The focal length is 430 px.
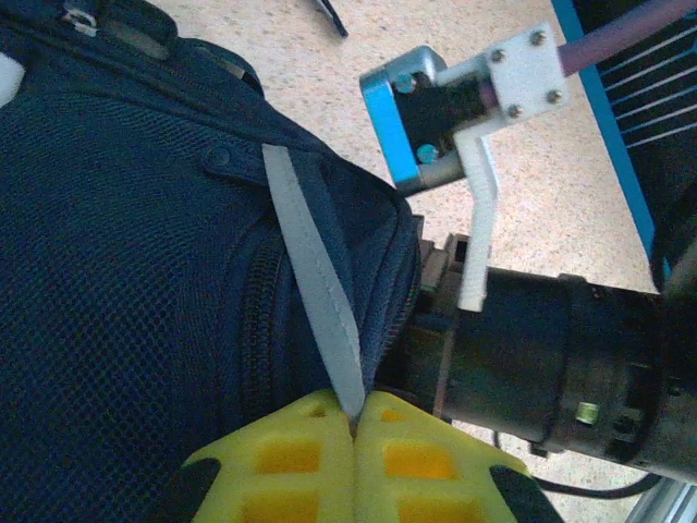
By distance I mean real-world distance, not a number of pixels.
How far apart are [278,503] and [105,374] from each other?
0.227 feet

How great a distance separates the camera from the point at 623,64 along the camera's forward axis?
479 millimetres

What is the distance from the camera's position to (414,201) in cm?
33.6

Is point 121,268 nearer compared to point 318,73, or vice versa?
point 121,268

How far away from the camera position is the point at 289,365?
0.331 ft

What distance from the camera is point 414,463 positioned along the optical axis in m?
0.072

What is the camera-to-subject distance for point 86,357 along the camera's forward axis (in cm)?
10.6

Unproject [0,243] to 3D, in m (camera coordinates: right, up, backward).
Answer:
(-0.096, 0.005, -0.115)

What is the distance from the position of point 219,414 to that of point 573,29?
55.8cm

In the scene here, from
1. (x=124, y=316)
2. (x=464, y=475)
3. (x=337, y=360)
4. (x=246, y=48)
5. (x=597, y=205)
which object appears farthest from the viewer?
(x=597, y=205)

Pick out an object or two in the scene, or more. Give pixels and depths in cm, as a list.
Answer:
- grey strip (314, 274): 9.3 cm

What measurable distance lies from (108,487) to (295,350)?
0.185 feet

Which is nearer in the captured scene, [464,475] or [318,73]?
[464,475]

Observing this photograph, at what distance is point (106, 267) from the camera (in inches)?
4.41

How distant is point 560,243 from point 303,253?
0.391 metres

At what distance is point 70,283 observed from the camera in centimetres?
11.1

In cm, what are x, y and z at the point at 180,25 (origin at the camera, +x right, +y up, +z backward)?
(-10.5, 14.7, -26.3)

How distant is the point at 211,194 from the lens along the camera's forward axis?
0.125 metres
